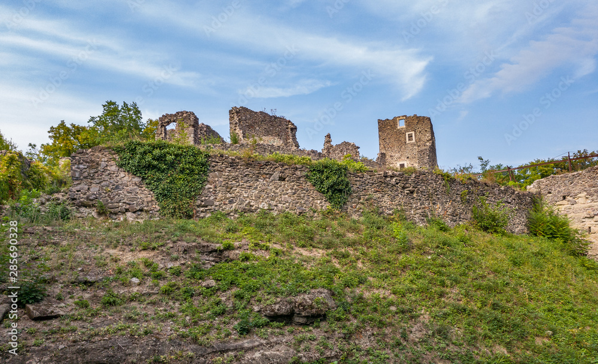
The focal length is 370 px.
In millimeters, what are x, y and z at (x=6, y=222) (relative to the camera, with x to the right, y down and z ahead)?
(-7803, 1070, 10016)

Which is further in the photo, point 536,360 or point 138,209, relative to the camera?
point 138,209

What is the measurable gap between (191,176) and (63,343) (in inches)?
288

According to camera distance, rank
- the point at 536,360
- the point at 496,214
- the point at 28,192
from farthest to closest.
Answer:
the point at 496,214
the point at 28,192
the point at 536,360

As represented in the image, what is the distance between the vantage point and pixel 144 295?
7438mm

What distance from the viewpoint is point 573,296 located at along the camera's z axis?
1093 centimetres

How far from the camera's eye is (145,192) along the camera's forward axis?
39.4ft

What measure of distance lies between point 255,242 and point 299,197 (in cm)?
361

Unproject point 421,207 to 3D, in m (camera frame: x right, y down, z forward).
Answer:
(4.90, 1.01, 15.04)

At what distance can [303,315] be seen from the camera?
759 centimetres

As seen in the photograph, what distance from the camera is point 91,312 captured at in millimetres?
6555

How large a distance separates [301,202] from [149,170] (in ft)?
17.3

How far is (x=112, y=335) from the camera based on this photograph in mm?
6062

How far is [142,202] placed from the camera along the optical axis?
39.1 ft

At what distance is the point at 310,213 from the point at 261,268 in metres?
4.77

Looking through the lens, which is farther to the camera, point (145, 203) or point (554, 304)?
point (145, 203)

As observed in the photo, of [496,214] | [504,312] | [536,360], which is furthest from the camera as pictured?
[496,214]

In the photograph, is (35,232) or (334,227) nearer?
(35,232)

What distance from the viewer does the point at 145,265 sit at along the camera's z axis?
849cm

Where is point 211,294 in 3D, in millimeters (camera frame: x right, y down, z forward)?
(-1809, 2338, 7797)

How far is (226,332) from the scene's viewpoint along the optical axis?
671 centimetres

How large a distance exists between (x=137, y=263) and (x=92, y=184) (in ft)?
15.7

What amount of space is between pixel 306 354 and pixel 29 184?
438 inches
